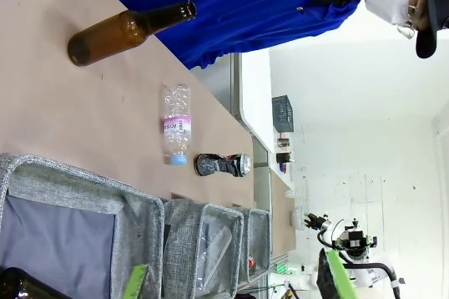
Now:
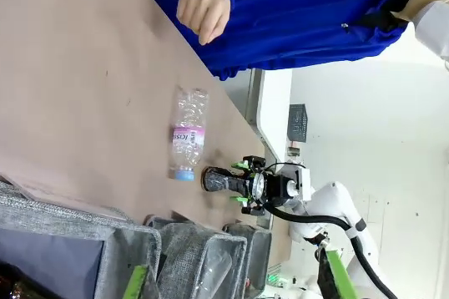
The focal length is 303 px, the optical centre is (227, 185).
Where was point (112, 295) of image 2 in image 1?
[126, 263]
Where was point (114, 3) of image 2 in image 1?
[101, 19]
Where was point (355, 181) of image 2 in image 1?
[348, 164]
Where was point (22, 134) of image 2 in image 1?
[42, 127]
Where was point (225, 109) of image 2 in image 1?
[208, 103]
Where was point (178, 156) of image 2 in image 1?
[170, 144]
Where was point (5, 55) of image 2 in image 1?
[22, 66]
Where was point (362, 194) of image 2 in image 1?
[357, 175]
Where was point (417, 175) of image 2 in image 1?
[409, 150]
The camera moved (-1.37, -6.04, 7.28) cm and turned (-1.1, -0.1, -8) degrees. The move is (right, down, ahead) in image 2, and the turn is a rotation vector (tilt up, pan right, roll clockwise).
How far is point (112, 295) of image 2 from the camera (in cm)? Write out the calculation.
Same point in image 1: (126, 263)
Lens distortion: too large to triangulate
Depth by eye ~ 38.6 cm
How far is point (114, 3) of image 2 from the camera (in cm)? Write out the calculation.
Same point in image 1: (101, 19)
Lens distortion: too large to triangulate
Depth by eye ~ 34.6 cm
